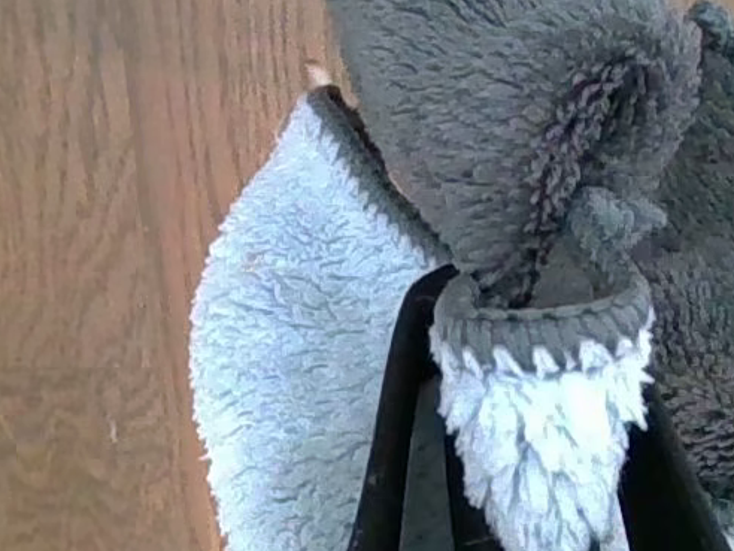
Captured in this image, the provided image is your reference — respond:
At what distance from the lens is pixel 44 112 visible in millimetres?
461

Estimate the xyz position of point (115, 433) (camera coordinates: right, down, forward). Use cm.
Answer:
(-13.3, 8.5, 51.9)

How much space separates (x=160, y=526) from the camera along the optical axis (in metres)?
0.539

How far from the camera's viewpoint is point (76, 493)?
533mm

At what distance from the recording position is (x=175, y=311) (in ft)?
1.618

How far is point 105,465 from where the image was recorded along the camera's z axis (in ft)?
1.728

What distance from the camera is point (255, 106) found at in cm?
45.7

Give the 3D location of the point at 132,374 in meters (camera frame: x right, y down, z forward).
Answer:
(-0.121, 0.052, 0.507)

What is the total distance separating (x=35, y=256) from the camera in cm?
48.5

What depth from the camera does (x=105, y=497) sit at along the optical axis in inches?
21.02
